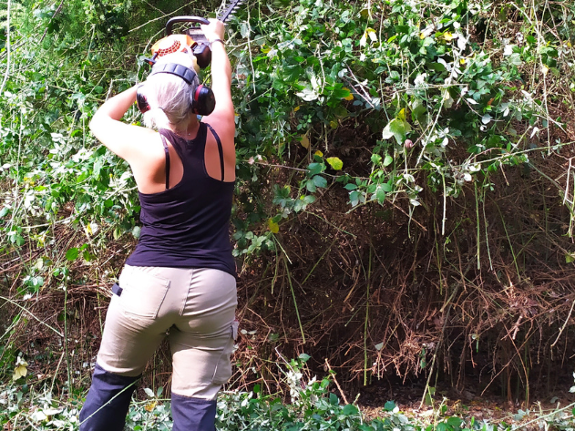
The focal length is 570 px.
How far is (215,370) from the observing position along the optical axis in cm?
215

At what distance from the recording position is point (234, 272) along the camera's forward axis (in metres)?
2.23

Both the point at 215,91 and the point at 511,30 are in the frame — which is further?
the point at 511,30

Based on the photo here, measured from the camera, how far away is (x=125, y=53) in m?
3.38

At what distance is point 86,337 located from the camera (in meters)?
3.40

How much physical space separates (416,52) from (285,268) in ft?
4.14

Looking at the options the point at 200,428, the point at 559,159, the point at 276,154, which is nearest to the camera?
the point at 200,428

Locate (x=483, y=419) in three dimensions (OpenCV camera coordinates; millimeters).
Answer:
(1126, 1176, 3421)

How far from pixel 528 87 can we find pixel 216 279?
6.66 feet

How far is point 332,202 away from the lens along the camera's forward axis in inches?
123

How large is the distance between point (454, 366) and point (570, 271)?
3.33ft

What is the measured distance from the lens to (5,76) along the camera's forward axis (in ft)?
10.4

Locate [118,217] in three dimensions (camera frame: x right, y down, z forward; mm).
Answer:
(-855, 9, 2854)

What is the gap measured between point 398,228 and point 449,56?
3.29 feet

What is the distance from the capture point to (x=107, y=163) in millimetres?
2746

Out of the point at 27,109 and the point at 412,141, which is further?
the point at 27,109

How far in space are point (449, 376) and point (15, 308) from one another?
288 centimetres

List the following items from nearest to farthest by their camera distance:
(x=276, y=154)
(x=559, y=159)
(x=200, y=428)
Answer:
(x=200, y=428)
(x=276, y=154)
(x=559, y=159)

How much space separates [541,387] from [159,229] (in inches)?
119

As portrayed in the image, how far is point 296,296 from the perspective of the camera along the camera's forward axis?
3.42 m

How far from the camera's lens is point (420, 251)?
3450mm

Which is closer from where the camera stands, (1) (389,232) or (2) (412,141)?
(2) (412,141)

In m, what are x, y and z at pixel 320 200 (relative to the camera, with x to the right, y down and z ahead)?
(0.17, -0.08, 3.10)
